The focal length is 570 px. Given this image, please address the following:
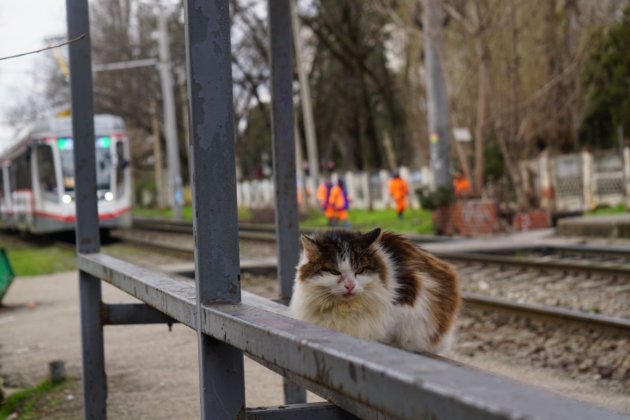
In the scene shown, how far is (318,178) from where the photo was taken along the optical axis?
1021 inches

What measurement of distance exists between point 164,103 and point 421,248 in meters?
34.3

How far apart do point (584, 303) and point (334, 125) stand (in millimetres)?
31307

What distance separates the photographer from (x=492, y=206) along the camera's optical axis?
1438 centimetres

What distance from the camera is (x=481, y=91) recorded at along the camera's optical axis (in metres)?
15.2

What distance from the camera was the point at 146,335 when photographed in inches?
242

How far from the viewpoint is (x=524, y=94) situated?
2081 centimetres

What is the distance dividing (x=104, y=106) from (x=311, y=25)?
15.6m

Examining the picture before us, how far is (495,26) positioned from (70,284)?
449 inches

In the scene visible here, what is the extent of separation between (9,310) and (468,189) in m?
12.2

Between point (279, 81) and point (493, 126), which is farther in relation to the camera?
point (493, 126)

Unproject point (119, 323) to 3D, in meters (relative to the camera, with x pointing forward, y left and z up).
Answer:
(3.46, 1.19, -0.69)

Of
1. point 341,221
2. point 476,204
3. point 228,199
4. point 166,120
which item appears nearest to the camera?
point 228,199

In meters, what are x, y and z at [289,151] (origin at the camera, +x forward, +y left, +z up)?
(3.48, 0.15, 0.36)

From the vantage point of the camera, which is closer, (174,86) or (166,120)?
(166,120)

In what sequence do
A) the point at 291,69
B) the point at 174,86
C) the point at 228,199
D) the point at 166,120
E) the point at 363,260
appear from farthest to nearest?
the point at 174,86, the point at 166,120, the point at 291,69, the point at 363,260, the point at 228,199

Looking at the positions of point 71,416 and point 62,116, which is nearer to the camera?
point 71,416

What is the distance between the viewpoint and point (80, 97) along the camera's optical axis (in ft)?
11.8

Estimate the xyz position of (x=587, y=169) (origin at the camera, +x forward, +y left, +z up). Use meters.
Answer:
(18.30, -8.77, 1.30)

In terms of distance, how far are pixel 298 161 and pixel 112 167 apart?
1235 cm

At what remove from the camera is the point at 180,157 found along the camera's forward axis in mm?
44406

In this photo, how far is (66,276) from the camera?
11.1 m

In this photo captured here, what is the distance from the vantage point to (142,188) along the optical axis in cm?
4916
